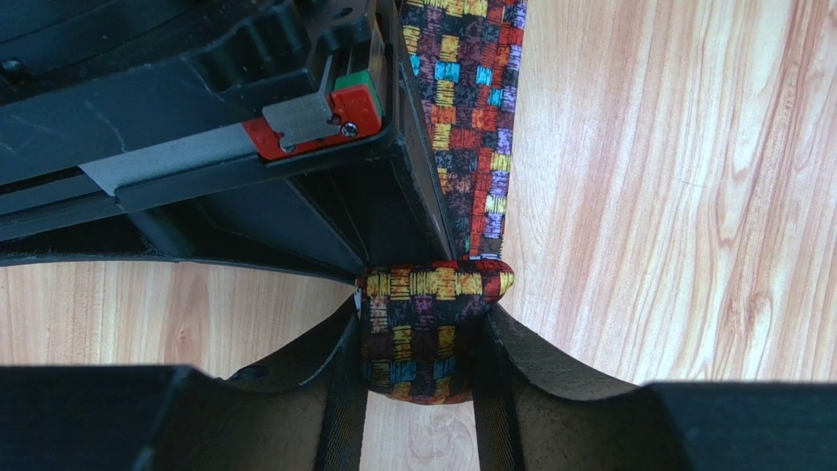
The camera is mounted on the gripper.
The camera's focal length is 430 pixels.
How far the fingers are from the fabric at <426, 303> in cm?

3.6

